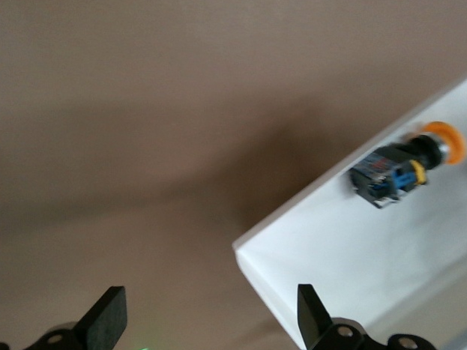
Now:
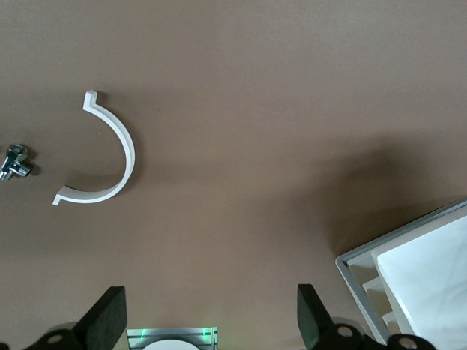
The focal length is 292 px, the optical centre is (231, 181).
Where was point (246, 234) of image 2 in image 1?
[146, 242]
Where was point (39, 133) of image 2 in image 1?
out of view
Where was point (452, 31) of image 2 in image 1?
out of view
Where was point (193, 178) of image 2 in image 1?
[60, 191]
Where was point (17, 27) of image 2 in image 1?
out of view
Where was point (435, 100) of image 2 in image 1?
[312, 59]
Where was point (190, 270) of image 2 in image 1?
[92, 295]
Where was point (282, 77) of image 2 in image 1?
[131, 56]
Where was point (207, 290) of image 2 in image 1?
hidden
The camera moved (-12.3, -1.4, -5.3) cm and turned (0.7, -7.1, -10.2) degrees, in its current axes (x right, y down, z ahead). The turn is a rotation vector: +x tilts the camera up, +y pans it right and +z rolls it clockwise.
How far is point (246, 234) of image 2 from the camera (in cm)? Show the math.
In image 1: (146, 242)
Lens distortion: small
With the camera's turn undone = (146, 242) rotated by (-0.7, 7.1, 10.2) degrees = (174, 231)
Disparity in x = 174 - 246 = -72 px
Pixels from centre = 174 - 231 = -57 px
Depth = (focal length × move right - pixels from centre × move ahead) / disparity = (292 × (-12.3) - (-57) × (-5.3)) / (-72) = (-3591.6 - 302.1) / (-72) = -3893.7 / (-72) = 54.1 cm
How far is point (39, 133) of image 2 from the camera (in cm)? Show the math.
In image 1: out of view, so can't triangulate
Estimated depth ≈ 43.4 cm
